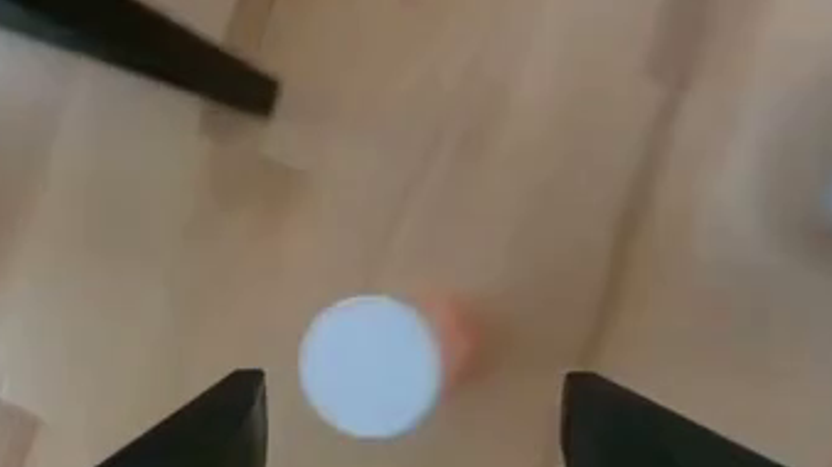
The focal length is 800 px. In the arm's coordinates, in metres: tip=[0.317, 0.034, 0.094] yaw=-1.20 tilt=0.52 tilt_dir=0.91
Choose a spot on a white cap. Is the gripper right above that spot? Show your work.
White cap: at (372, 347)
Spot straight below the gripper: (491, 374)
Gap right in the image ~ -0.014 m
Gap up in the image ~ 0.008 m
Image right, in the arm's axes = (cos(yaw), sin(yaw)) = (cos(-1.20), sin(-1.20)) = (0.362, -0.932)
Image up, in the arm's axes = (-sin(yaw), cos(yaw)) = (0.932, 0.362)
Move = gap right * image right + gap up * image up = -0.014 * (0.362, -0.932) + 0.008 * (0.932, 0.362) = (0.002, 0.016) m
Target = tip + move = (0.317, 0.034) + (0.002, 0.016) = (0.319, 0.050) m
Length of the move = sqrt(0.002**2 + 0.016**2) = 0.016 m
Lined up (within 0.02 m)? 0.016 < 0.02, so yes
